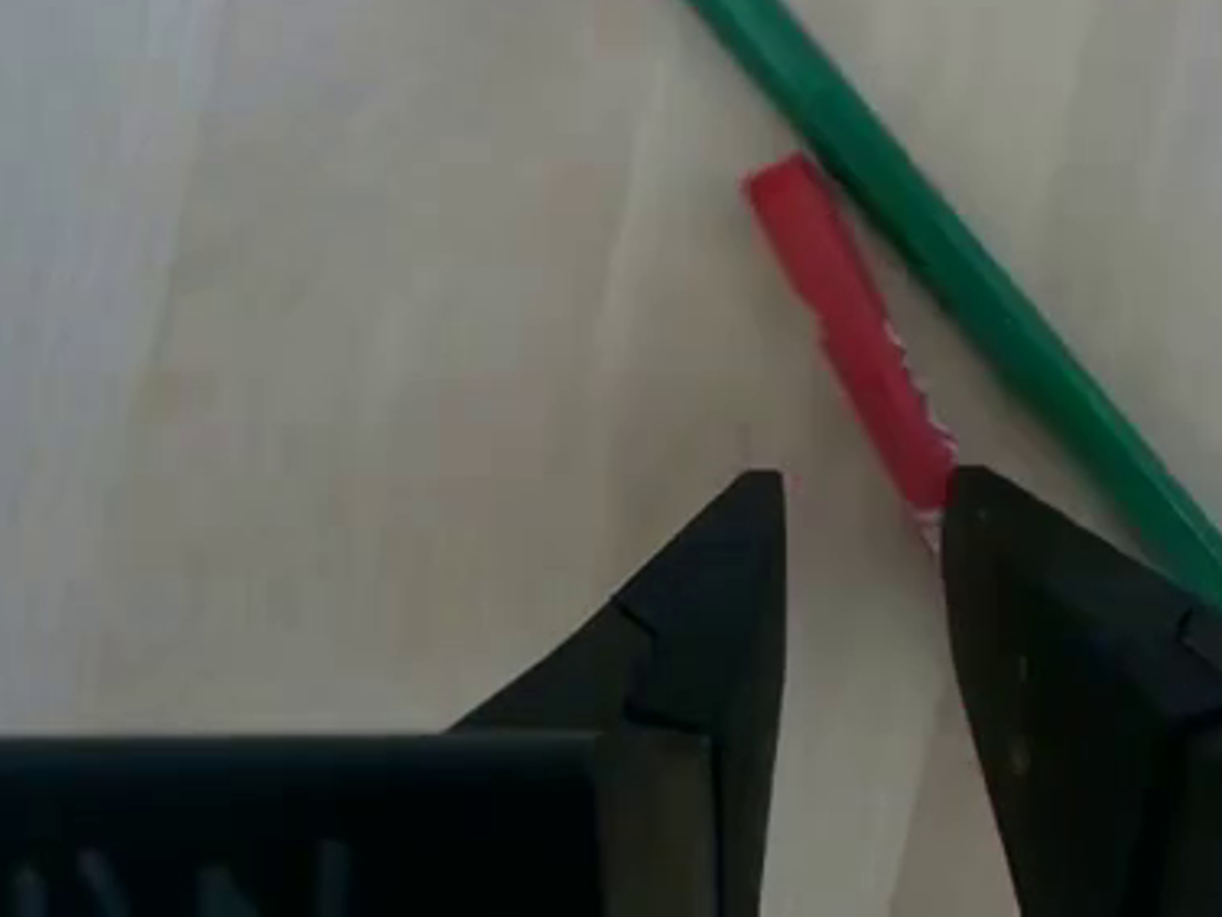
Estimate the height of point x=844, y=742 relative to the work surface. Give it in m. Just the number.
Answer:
0.00
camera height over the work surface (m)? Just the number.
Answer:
0.12
